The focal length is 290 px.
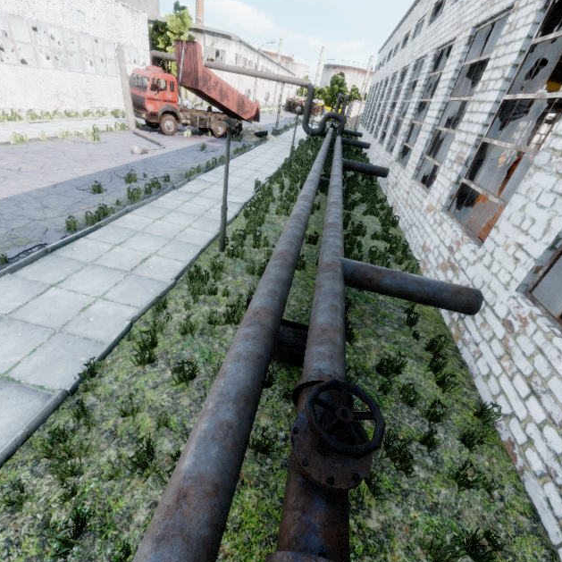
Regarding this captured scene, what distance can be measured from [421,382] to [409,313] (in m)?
1.81

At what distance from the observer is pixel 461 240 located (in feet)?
23.8

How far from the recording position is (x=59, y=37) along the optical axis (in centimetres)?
3804

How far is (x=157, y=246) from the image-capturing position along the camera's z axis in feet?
25.7

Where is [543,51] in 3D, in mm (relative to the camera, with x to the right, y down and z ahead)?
(6493, -5681, 7093)

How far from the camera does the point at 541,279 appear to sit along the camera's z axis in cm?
483

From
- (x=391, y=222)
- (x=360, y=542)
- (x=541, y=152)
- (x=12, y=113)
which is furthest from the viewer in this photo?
(x=12, y=113)

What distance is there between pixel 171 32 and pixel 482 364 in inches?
1654

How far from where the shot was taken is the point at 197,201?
11087mm

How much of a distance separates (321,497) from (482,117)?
9636 mm

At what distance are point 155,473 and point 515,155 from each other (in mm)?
46295

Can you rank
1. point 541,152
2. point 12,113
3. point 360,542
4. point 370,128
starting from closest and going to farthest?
point 360,542 < point 541,152 < point 12,113 < point 370,128

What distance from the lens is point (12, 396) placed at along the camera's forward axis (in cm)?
387

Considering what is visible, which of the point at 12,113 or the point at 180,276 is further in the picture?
the point at 12,113

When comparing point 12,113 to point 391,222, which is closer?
point 391,222

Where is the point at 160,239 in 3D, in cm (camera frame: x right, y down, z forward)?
(-344, -117, 813)

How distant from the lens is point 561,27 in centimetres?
683

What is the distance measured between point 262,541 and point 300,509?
1253 millimetres

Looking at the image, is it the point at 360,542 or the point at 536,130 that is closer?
the point at 360,542

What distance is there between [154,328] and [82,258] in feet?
10.8

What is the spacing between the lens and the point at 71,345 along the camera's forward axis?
4738 millimetres

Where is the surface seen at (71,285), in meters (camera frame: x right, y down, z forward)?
(-4.36, 0.09, 5.94)

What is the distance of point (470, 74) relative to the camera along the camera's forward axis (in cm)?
1094
